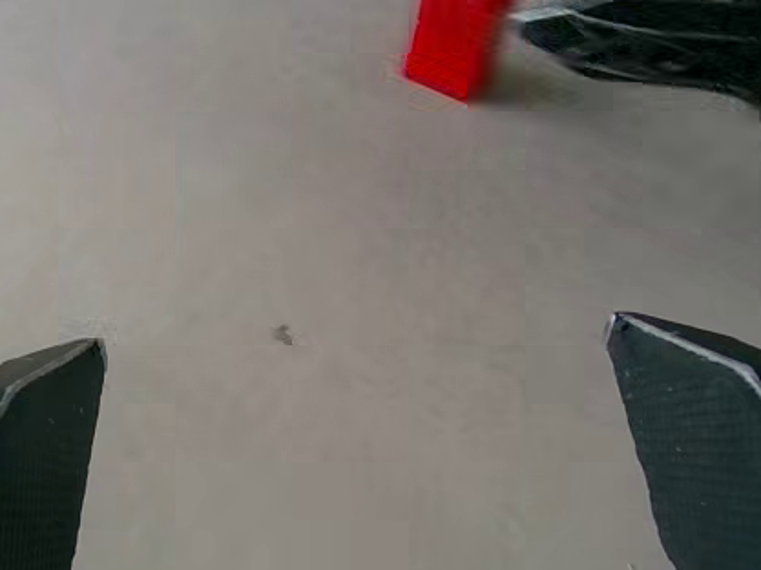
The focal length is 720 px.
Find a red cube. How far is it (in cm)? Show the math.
Position in the image: (457, 33)
Opposite edges: (416, 15), (499, 42)
Size in the image = √((499 - 416)² + (42 - 15)²) = 87 px
Actual size ≈ 3.4 cm
Depth = focal length × actual size / size in the image = 720 × 3.4 / 87 = 28.1 cm
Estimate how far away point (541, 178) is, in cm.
26.5
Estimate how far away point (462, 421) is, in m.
0.188
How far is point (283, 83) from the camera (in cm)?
29.1
